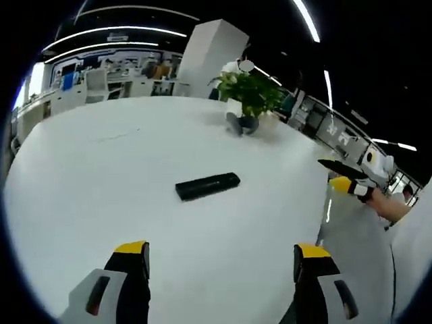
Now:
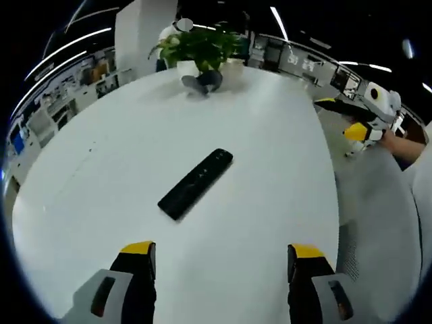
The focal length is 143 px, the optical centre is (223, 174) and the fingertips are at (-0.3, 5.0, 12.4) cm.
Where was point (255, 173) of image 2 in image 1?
[252, 200]
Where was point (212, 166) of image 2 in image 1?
[224, 181]
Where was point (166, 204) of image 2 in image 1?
[181, 187]
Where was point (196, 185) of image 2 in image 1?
[207, 187]
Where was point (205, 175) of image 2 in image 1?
[216, 184]
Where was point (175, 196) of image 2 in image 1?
[190, 186]
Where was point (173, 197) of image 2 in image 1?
[188, 186]
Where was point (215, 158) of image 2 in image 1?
[228, 178]
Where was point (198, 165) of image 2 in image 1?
[214, 176]
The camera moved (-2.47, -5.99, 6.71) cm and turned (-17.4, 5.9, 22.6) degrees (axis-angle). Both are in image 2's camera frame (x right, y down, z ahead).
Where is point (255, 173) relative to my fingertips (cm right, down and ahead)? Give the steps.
Same point in image 1: (252, 200)
Lens distortion: small
With the camera's turn undone = (252, 200) rotated by (17.4, -5.9, -22.6) degrees = (236, 147)
Parallax in y = 147 - 173 = -26 px
Pixels from centre = 147 - 174 = -27 px
Depth = (focal length · move down - pixels from centre · move ahead) / parallax = (143 · (-5.99) - (-27) · 6.71) / (-26) = (-856.57 - (-181.17)) / (-26) = -675.4 / (-26) = 26.0 cm
Right of the camera ≈ 6.0 cm
Down from the camera ≈ 0.0 cm
Offset = (right, down, depth) - fingertips = (6.0, 0.0, 26.0) - (-0.3, 5.0, 12.4) = (6.3, -5.0, 13.6) cm
Between the fingers? no
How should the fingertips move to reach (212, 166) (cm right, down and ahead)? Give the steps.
Same point in image 1: (224, 181)
Lens distortion: small
With the camera's turn undone = (224, 181) rotated by (17.4, -5.9, -22.6) degrees = (203, 140)
Parallax in y = 140 - 166 = -26 px
Pixels from centre = 140 - 174 = -34 px
Depth = (focal length · move down - pixels from centre · move ahead) / parallax = (143 · (-5.99) - (-34) · 6.71) / (-26) = (-856.57 - (-228.14)) / (-26) = -628.43 / (-26) = 24.2 cm
Right of the camera ≈ -1.7 cm
Down from the camera ≈ -1.3 cm
Offset = (right, down, depth) - fingertips = (-1.7, -1.3, 24.2) - (-0.3, 5.0, 12.4) = (-1.4, -6.3, 11.8) cm
Between the fingers? no
